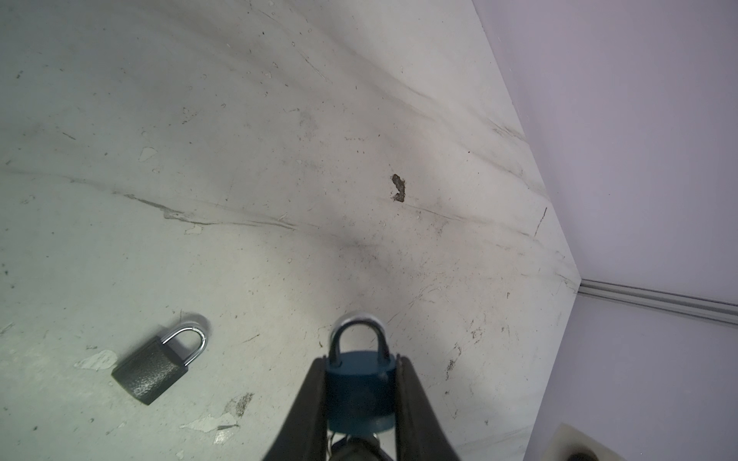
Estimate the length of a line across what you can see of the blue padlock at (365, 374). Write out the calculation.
Real span: about 2.2 cm
Edges: (326, 374), (395, 374)
Span in the image = 395 - 326 = 69 px
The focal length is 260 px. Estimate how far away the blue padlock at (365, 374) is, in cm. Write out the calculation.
Distance = focal length * real span / span in the image = 260 * 2.2 / 69 = 8.3 cm
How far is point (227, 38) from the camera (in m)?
0.20
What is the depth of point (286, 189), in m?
0.23
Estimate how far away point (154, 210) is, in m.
0.18
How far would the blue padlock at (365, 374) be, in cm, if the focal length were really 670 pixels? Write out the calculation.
Distance = focal length * real span / span in the image = 670 * 2.2 / 69 = 21.4 cm
